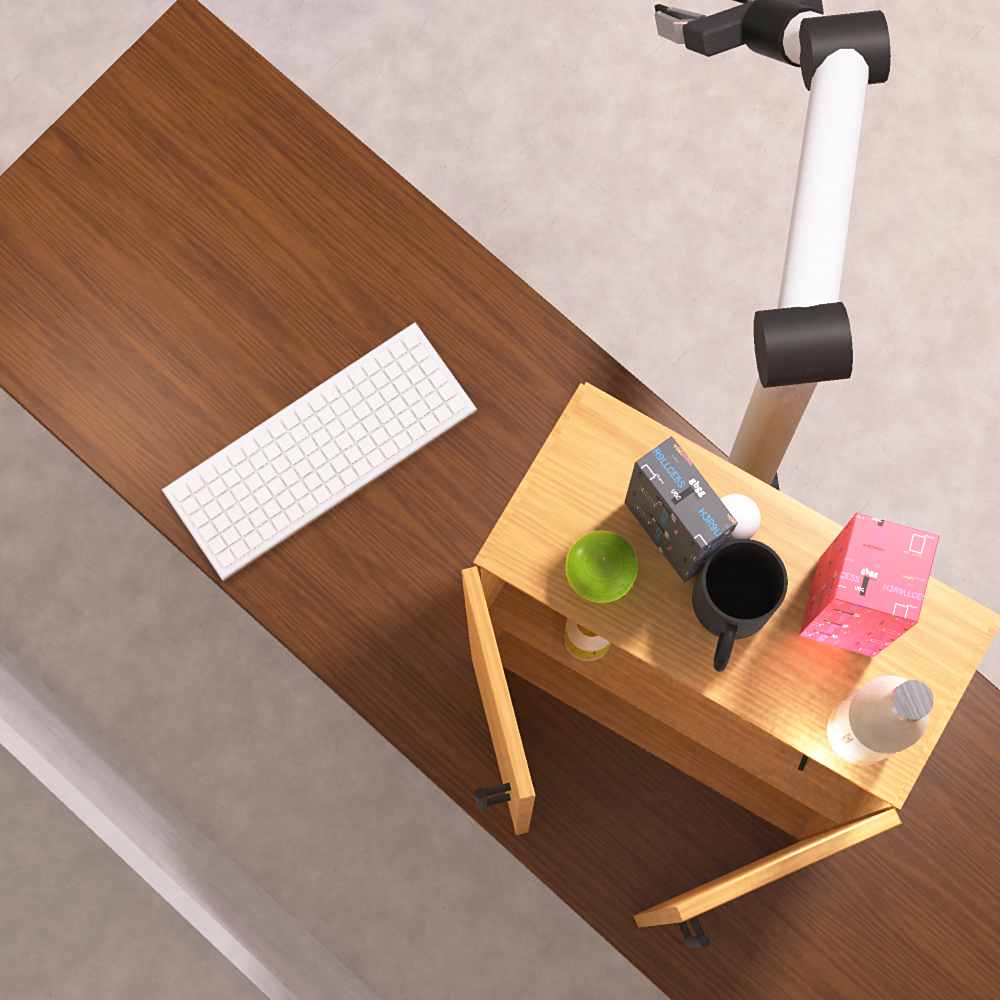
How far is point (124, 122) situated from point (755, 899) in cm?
119.3

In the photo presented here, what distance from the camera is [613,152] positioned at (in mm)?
3444

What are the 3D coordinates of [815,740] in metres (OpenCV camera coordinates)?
(0.271, 0.206, 1.779)

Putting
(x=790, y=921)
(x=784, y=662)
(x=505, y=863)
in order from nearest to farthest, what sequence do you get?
(x=784, y=662) < (x=790, y=921) < (x=505, y=863)

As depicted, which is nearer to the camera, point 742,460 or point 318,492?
point 742,460

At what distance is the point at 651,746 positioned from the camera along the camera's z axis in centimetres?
236.1

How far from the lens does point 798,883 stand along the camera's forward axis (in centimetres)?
233.5

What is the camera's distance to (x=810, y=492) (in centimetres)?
332.2

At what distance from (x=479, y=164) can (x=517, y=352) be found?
41.25 inches

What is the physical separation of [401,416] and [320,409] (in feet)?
0.315

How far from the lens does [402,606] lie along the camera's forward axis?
2403mm

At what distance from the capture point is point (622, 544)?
1.765 m

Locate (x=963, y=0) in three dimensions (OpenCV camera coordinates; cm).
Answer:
(78.3, -84.4, 350.0)

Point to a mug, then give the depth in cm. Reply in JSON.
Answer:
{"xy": [738, 593], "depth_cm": 180.1}

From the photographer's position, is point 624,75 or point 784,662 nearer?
point 784,662

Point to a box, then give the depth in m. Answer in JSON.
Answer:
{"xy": [869, 585], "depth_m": 1.607}

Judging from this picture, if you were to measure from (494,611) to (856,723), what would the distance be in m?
0.543

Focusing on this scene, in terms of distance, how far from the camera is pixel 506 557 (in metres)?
1.813

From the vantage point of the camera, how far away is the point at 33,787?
322.7 centimetres
